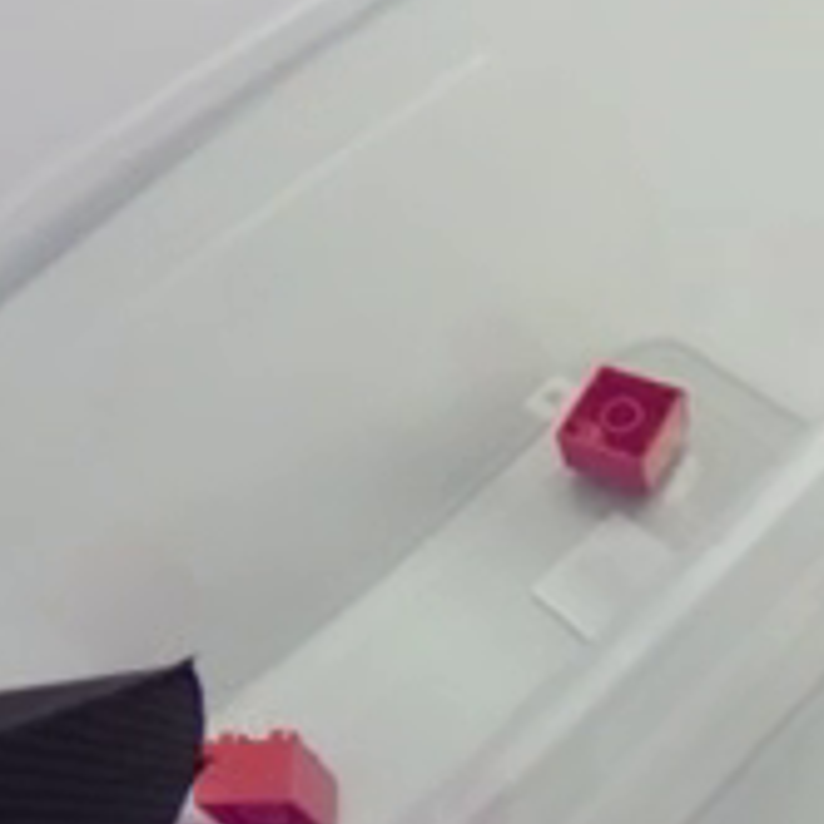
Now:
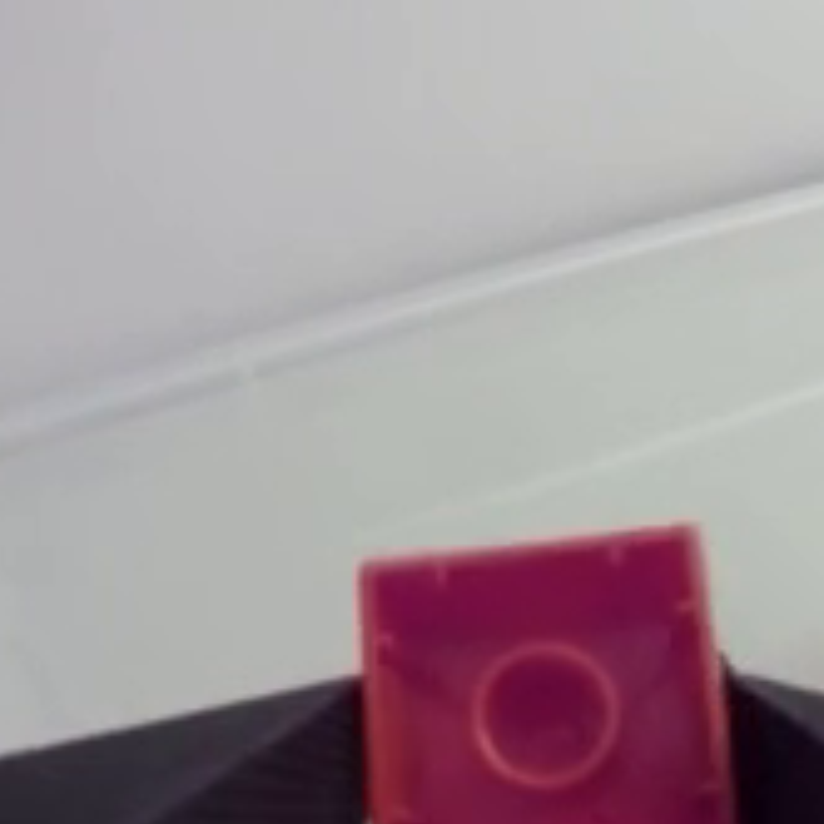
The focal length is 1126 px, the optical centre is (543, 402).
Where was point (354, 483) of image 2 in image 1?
[62, 301]
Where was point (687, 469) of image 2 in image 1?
[311, 212]
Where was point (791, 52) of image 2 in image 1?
out of view
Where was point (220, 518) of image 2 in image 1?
out of view
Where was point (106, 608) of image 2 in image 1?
out of view
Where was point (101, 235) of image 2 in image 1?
out of view
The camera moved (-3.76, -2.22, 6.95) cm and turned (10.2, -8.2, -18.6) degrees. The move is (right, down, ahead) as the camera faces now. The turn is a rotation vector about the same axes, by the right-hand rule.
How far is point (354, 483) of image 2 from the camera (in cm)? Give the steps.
Match in image 1: (62, 301)
Lens distortion: too large to triangulate
Depth by eye ≈ 19.3 cm
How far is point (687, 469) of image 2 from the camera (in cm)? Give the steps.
Match in image 1: (311, 212)
Lens distortion: small
Corrected for the turn = (311, 212) rotated by (-10.2, 8.2, 18.6) degrees = (514, 376)
Parallax in x = 514 - 687 = -173 px
Pixels from centre = 514 - 543 = -29 px
Depth = (focal length * move right - pixels from centre * move ahead) / parallax = (1126 * (-3.76) - (-29) * 6.95) / (-173) = (-4233.76 - (-201.55)) / (-173) = -4032.21 / (-173) = 23.3 cm
